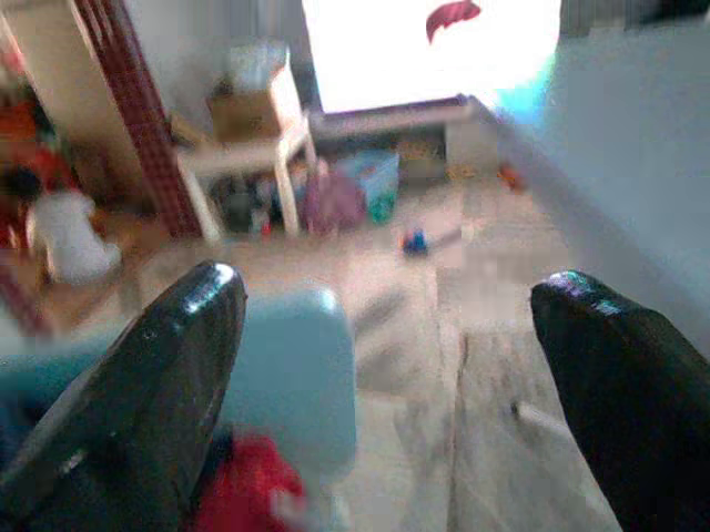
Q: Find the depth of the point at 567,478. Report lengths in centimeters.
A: 84.2 cm
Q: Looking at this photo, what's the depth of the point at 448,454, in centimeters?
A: 91.2 cm
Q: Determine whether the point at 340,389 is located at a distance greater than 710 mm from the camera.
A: No
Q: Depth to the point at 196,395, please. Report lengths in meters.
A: 0.075 m
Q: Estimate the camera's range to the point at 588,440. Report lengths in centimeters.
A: 8.1 cm
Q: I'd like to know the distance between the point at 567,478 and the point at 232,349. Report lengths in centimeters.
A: 94.0 cm
